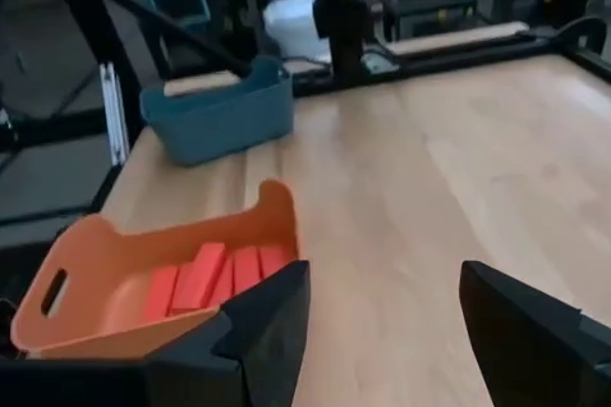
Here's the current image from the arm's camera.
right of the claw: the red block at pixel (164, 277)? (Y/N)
N
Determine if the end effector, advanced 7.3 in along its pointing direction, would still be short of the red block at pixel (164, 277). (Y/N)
Y
